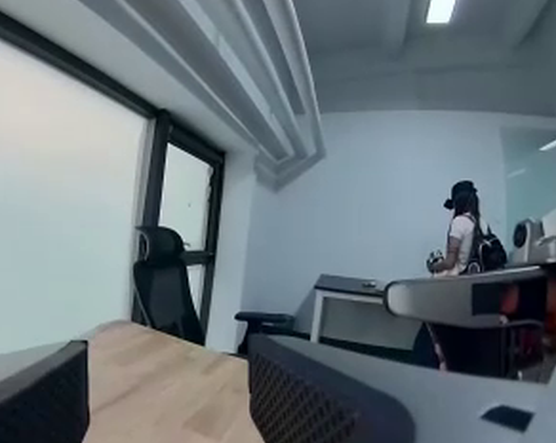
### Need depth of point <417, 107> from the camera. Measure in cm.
306.5 cm.

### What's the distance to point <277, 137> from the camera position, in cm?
262.9 cm.

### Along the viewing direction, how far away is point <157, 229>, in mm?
1192 mm.

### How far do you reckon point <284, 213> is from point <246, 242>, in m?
1.026 m.

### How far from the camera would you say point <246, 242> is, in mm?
2306 mm.

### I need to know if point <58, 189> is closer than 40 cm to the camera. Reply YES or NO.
NO.

